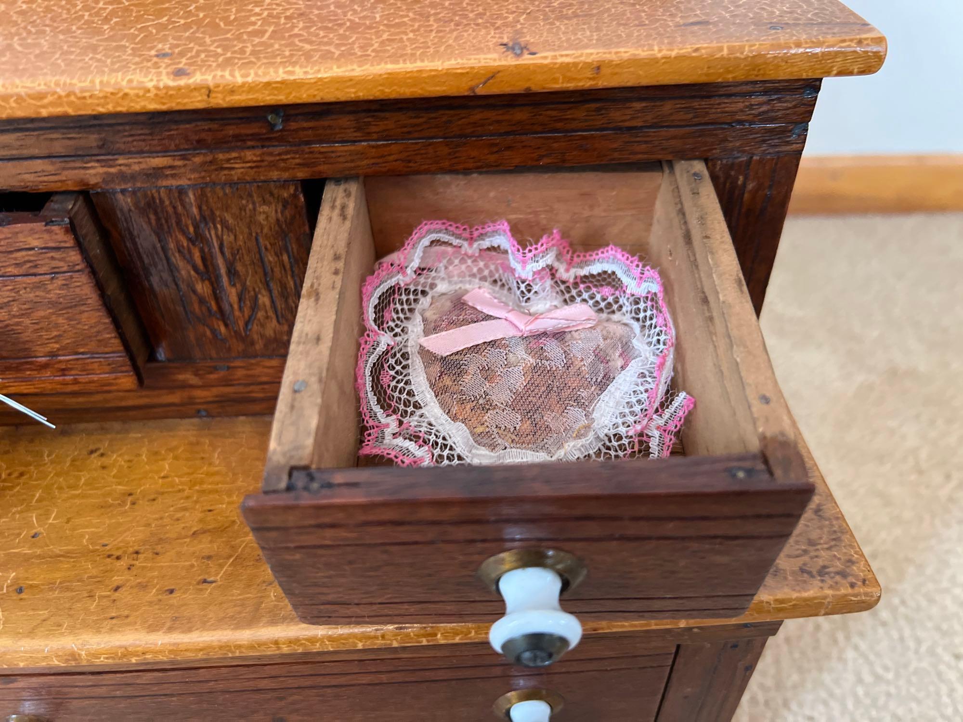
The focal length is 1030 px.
(1) For my lab report, what is the width of the floral fabric pincushion at (x=513, y=351)? Report lengths in cm.
Solution: roughly 9.0cm
(2) Does the pink lace edging at (x=522, y=261) fit in 20cm of space side to side? (yes/no)
Solution: yes
(3) Does the second open drawer at (x=532, y=507) measure less than 7.3cm from side to side? (yes/no)
Solution: no
(4) Report the longest visible dimension of the pink ribbon bow. Report lengths in cm.
Solution: roughly 5.3cm
(5) Judging from the image, how far is the floral fabric pincushion at (x=513, y=351) from the pink lace edging at (x=522, y=261)? Report lengths in cm.
Solution: roughly 3.4cm
(6) Give me the range from the camera to the second open drawer at (x=532, y=507). Report lengths in cm.
Solution: roughly 22.7cm
